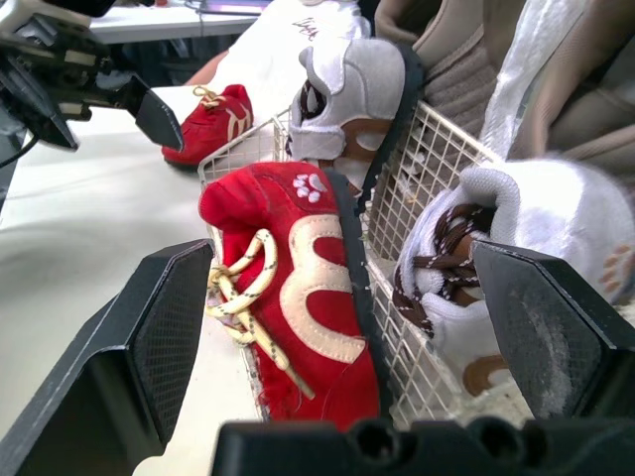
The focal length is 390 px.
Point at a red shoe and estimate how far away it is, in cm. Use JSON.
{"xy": [318, 321], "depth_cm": 17.1}
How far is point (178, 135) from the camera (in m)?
0.267
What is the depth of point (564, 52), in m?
0.153
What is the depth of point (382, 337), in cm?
19.1
